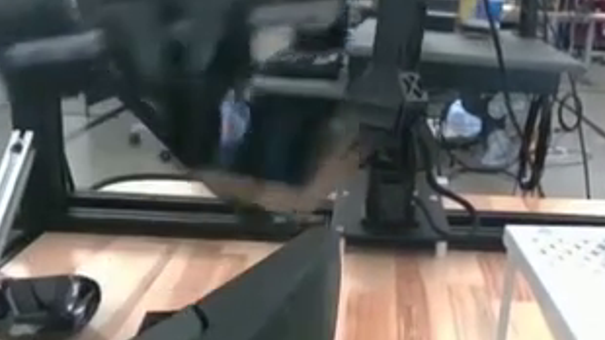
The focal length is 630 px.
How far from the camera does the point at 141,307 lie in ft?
1.89

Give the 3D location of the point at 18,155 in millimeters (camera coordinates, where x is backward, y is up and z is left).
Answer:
(-692, 16, 276)

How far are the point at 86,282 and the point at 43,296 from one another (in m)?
0.03

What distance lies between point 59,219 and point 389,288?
36.9 centimetres

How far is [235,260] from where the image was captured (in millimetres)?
658

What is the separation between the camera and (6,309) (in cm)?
54.4

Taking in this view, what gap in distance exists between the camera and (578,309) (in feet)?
0.96

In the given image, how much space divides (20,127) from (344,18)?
1.517 feet

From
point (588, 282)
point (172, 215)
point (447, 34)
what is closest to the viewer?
point (588, 282)

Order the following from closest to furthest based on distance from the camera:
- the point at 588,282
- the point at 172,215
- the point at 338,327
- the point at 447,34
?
the point at 588,282 < the point at 338,327 < the point at 172,215 < the point at 447,34

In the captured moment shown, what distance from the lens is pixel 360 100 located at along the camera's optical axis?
0.63m

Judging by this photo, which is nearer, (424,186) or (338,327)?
(338,327)

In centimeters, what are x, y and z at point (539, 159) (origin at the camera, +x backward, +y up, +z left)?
(-148.8, 2.5, -58.6)

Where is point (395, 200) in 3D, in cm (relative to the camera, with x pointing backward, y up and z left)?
(-67.7, -3.2, -10.2)

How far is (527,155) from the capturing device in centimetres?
152.3

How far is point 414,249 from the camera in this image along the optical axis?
0.68 meters

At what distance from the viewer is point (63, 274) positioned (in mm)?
637

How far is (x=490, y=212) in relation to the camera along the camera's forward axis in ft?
2.41

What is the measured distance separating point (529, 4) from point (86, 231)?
3.981 feet

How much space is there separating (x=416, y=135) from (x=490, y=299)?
187 mm

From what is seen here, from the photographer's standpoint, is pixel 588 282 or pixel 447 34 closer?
pixel 588 282

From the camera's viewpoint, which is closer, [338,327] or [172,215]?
[338,327]

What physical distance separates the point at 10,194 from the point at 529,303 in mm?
509
